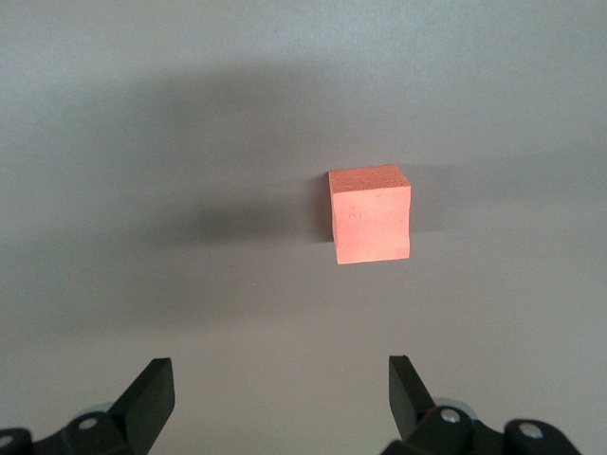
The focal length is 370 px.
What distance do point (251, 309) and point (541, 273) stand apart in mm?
308

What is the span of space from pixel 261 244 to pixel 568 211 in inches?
11.78

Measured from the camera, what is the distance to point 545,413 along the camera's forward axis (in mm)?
467

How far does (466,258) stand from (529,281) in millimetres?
77

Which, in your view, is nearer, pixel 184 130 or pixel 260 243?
pixel 184 130

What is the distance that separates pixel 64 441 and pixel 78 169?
30.4 centimetres

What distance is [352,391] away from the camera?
1.495 ft

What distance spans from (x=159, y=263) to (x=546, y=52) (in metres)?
0.398

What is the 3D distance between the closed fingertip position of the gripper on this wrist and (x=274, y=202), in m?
0.205

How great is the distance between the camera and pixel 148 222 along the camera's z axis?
1.182 ft

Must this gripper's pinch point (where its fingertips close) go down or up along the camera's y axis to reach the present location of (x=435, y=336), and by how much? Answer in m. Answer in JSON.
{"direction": "down", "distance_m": 0.063}

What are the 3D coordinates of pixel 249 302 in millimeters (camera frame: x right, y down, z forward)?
(-61, 81, 400)

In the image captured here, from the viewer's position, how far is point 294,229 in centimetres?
36.2

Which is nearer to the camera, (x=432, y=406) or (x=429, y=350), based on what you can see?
(x=432, y=406)

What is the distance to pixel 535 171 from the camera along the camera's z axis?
33.3cm

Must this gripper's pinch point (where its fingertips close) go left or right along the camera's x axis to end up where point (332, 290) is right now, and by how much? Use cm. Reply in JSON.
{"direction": "right", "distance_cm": 3.9}

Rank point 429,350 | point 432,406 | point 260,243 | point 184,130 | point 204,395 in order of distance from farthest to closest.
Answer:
1. point 204,395
2. point 429,350
3. point 260,243
4. point 184,130
5. point 432,406

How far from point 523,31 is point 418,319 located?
287 mm

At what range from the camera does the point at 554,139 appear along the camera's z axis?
1.051ft

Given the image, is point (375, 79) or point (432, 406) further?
point (375, 79)

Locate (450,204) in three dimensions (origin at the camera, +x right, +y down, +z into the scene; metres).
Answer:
(0.138, -0.024, 0.348)

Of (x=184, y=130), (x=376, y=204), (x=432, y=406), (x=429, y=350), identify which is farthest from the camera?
(x=429, y=350)

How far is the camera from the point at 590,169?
0.331m

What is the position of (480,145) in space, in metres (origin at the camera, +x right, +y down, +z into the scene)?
(0.155, -0.074, 0.324)

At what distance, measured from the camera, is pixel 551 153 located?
32.5 centimetres

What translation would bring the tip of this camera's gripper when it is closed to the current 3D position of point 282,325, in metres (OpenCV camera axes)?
(-0.016, 0.049, 0.249)

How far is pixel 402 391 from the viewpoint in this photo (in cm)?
12.6
